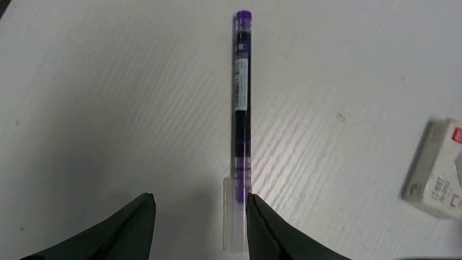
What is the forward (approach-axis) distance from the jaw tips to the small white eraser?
around 3.1 centimeters

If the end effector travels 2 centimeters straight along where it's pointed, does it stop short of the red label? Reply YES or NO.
YES

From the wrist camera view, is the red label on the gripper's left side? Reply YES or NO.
NO

